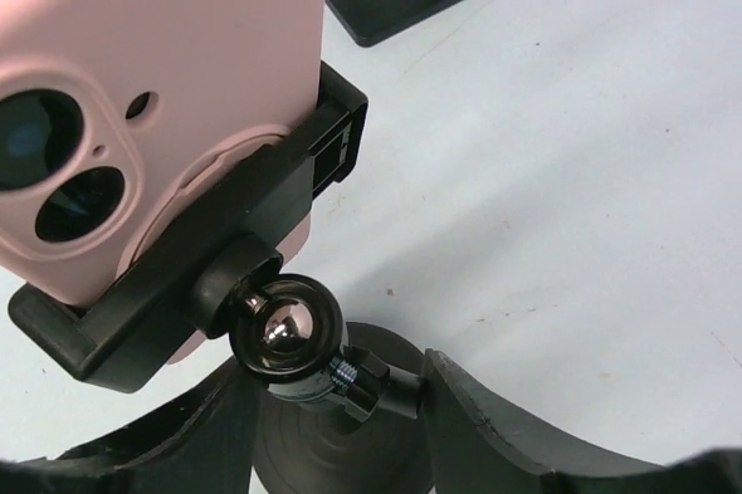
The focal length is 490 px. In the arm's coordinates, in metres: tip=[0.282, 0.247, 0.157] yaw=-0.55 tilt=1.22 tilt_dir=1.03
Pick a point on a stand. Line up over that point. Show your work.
Stand: at (340, 483)
Where the gripper would land: (341, 361)
Error right in the picture ≈ -0.007 m
Error up in the picture ≈ -0.037 m
Picture right, in the arm's axes = (cos(yaw), sin(yaw)) = (cos(-0.55), sin(-0.55)) = (0.853, -0.523)
Picture up, in the arm's axes = (-sin(yaw), cos(yaw)) = (0.523, 0.853)
Move = error right * picture right + error up * picture up = -0.007 * (0.853, -0.523) + (-0.037) * (0.523, 0.853) = (-0.025, -0.028) m
Target = tip + move = (0.282, 0.247) + (-0.025, -0.028) = (0.257, 0.219) m
Length of the move = sqrt((-0.025)^2 + (-0.028)^2) = 0.038 m
Lined up to begin with (within 0.02 m)? 0.038 >= 0.02, so no
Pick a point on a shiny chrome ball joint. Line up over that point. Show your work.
Shiny chrome ball joint: at (283, 328)
Where the gripper would land: (341, 361)
Error right in the picture ≈ -0.012 m
Error up in the picture ≈ 0.000 m
Picture right, in the arm's axes = (cos(yaw), sin(yaw)) = (cos(-0.55), sin(-0.55)) = (0.853, -0.523)
Picture up, in the arm's axes = (-sin(yaw), cos(yaw)) = (0.523, 0.853)
Move = error right * picture right + error up * picture up = -0.012 * (0.853, -0.523) + 0.000 * (0.523, 0.853) = (-0.010, 0.006) m
Target = tip + move = (0.282, 0.247) + (-0.010, 0.006) = (0.272, 0.253) m
Length of the move = sqrt((-0.010)^2 + 0.006^2) = 0.012 m
Lined up to begin with (within 0.02 m)? 0.012 < 0.02, so yes
